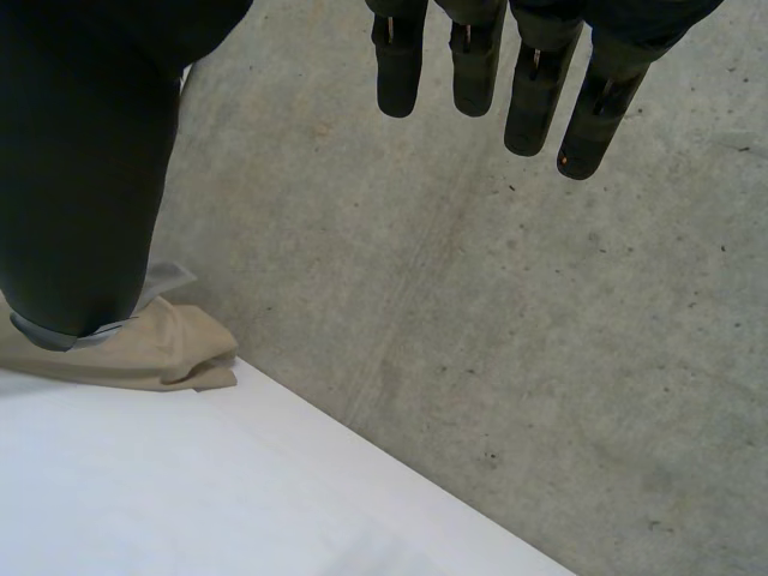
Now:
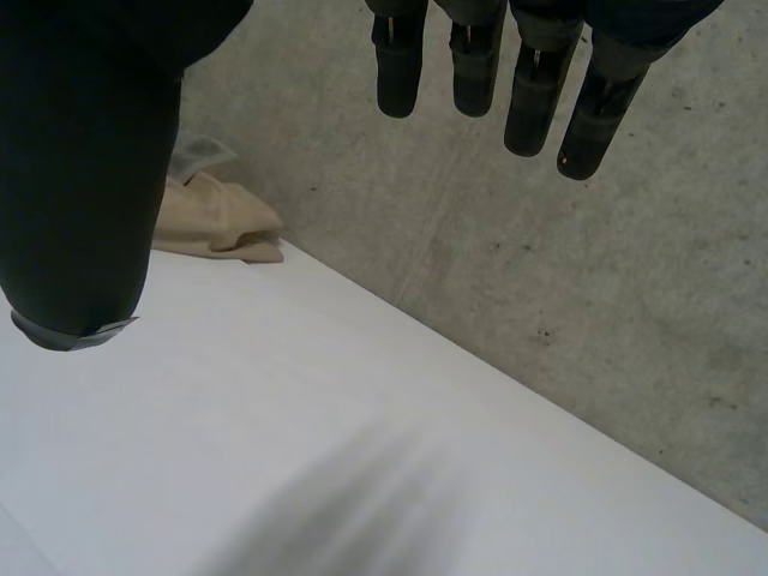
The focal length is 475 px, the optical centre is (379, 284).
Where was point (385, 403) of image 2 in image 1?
[330, 550]
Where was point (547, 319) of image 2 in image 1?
[493, 442]
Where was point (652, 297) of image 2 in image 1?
[587, 421]
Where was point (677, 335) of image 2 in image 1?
[612, 458]
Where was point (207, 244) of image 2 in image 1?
[158, 378]
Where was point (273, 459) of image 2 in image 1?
out of view
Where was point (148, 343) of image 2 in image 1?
[87, 505]
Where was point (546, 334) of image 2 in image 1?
[492, 456]
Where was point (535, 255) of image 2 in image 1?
[479, 378]
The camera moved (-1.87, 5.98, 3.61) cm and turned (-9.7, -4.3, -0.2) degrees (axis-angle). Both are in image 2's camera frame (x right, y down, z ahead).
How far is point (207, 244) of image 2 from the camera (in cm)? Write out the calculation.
Same point in image 1: (158, 378)
Lens distortion: small
Without the rotation = (158, 378) rotated by (9.7, 4.3, 0.2) degrees = (203, 294)
Disparity in y = 294 − 244 = 50 px
Pixels from centre = 294 − 284 = 10 px
Depth = (focal length × move down − pixels from centre × move ahead) / disparity = (475 × 5.98 − 10 × 3.61) / 50 = (2840.5 − 36.1) / 50 = 2804.4 / 50 = 56.1 cm
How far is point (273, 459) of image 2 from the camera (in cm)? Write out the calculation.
Same point in image 1: out of view, so can't triangulate
Depth by eye ≈ 31.0 cm
